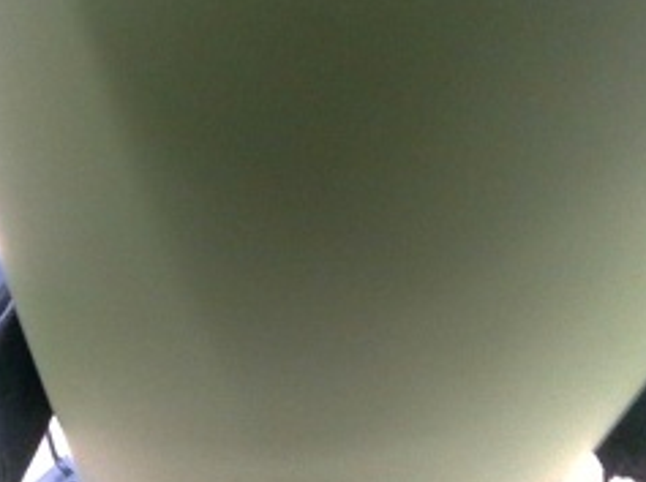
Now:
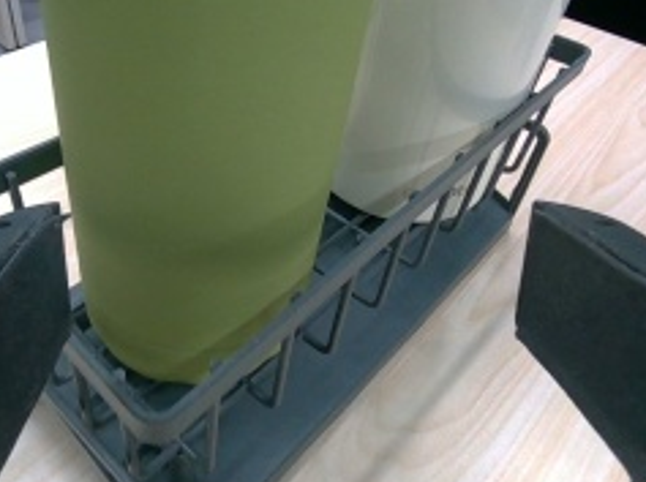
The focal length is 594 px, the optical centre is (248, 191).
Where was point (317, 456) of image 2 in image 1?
out of view
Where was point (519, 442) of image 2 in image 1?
out of view
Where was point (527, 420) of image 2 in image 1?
out of view
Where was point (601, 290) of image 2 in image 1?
on the gripper
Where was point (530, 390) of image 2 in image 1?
out of view
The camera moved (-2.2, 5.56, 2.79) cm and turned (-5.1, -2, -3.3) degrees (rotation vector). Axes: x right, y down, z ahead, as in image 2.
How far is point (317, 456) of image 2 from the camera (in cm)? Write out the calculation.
Same point in image 1: out of view, so can't triangulate
Estimated depth ~ 21.2 cm
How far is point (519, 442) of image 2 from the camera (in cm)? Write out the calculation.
Same point in image 1: out of view, so can't triangulate
Estimated depth ~ 22.1 cm
